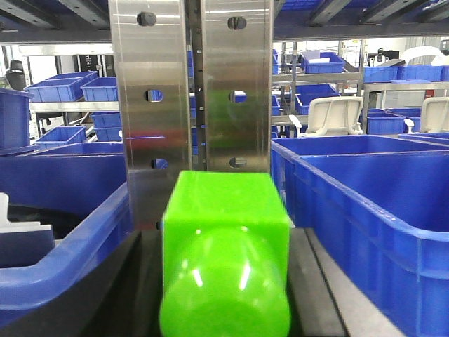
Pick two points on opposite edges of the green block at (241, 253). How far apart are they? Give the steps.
True size ~ 3.2 cm
Opposite edges: (163, 253), (288, 253)
Size in the image = 288 - 163 = 125 px
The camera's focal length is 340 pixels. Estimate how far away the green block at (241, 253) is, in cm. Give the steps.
Distance from the camera = focal length * true size / size in the image = 340 * 3.2 / 125 = 8.7 cm
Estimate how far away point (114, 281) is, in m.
0.08
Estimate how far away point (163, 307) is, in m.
0.08
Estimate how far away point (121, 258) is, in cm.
9.3
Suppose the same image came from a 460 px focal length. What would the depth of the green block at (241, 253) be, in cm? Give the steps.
Distance from the camera = focal length * true size / size in the image = 460 * 3.2 / 125 = 11.8 cm
